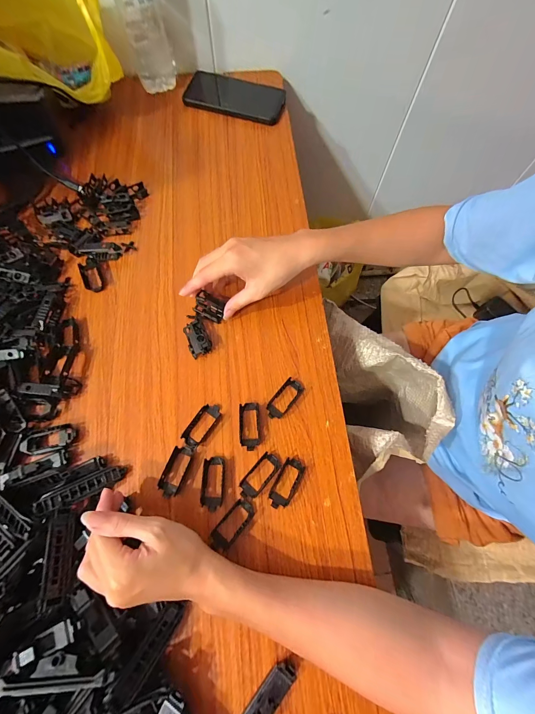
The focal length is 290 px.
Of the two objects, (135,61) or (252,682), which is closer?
(252,682)

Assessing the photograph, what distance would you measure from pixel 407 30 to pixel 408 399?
477 mm

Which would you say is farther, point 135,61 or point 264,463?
point 135,61

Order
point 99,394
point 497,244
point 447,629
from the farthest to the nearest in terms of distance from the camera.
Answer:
point 99,394, point 497,244, point 447,629

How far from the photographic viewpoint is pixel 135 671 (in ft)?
0.749

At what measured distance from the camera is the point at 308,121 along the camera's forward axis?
25.37 inches

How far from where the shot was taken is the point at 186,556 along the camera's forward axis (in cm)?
24.1

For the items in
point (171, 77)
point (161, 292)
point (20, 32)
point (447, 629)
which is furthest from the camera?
point (171, 77)

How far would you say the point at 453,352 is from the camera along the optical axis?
1.506 feet

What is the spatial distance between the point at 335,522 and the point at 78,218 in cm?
51.2

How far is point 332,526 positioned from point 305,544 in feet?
0.103

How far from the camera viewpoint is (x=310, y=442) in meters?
0.322

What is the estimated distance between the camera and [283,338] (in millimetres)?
362

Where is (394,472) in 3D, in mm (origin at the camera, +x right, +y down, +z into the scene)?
(209, 190, 480)

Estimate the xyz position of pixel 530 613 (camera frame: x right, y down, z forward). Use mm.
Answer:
(733, 714, 812)

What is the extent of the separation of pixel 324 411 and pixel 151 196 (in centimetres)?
39.7

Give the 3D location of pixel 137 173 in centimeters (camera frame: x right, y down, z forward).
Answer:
(-19.9, -28.1, 44.7)

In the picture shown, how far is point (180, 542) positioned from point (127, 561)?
0.040m

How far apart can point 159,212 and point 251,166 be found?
6.53 inches

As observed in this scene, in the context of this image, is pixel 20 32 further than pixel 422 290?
No

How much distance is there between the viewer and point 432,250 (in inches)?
13.69

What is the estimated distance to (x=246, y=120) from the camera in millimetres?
501

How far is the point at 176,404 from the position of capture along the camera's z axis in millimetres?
334
